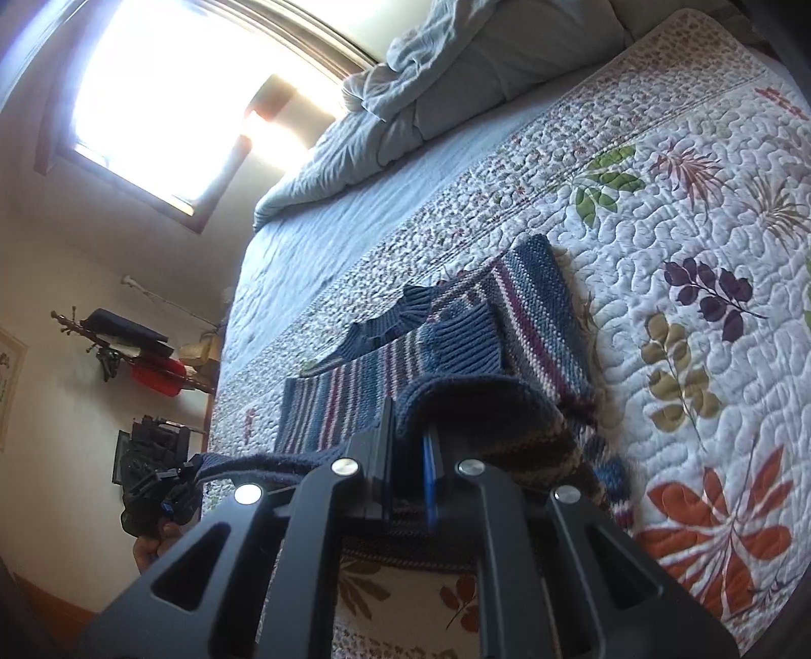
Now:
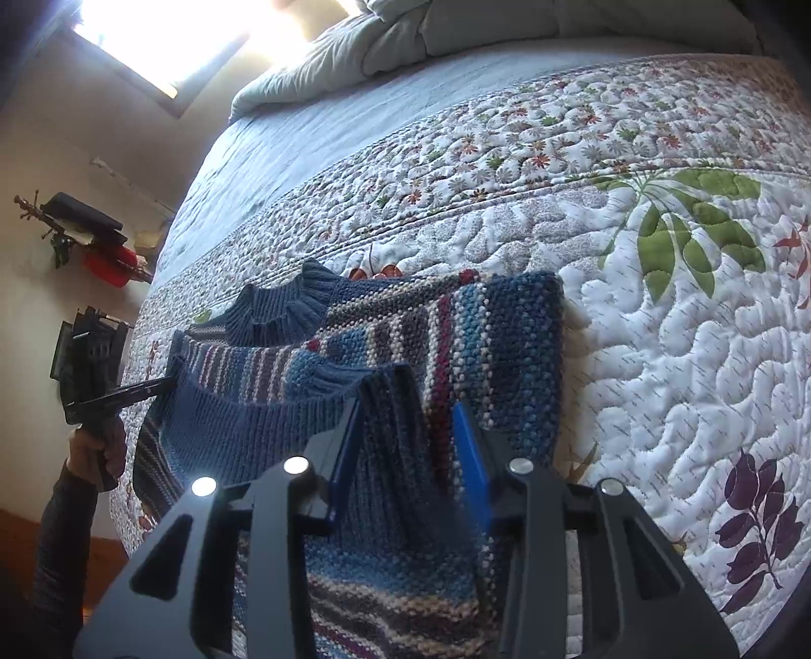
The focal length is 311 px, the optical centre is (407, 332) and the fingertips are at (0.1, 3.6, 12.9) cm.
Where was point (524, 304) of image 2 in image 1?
[533, 249]
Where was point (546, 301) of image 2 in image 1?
[541, 244]
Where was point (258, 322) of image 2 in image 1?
[376, 336]
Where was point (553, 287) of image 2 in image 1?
[542, 238]
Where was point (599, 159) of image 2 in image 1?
[548, 178]
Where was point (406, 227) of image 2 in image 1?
[462, 249]
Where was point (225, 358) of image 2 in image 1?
[356, 366]
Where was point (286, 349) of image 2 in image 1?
[412, 331]
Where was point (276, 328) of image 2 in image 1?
[394, 332]
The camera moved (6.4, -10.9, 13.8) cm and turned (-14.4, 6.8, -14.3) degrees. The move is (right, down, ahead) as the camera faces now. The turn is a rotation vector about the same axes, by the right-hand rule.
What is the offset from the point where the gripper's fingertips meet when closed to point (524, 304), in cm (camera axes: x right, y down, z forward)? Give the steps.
Same point in image 1: (533, 249)
Lens distortion: too large to triangulate
Depth by eye ≈ 12.8 cm
Right of the camera ≈ 5.1 cm
Down from the camera ≈ -1.2 cm
Offset = (right, down, depth) − fingertips = (5.1, -1.2, 12.8) − (0.1, 3.6, 12.9) = (5.0, -4.8, -0.1) cm
If I closed now, would that point be between the fingertips? no
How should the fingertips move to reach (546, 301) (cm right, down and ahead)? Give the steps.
Same point in image 1: (541, 244)
Lens distortion: too large to triangulate
Depth by eye ≈ 12.5 cm
Right of the camera ≈ 6.0 cm
Down from the camera ≈ -1.3 cm
Offset = (right, down, depth) − fingertips = (6.0, -1.3, 12.5) − (0.1, 3.6, 12.9) = (5.9, -4.9, -0.4) cm
If I closed now, would that point be between the fingertips? no
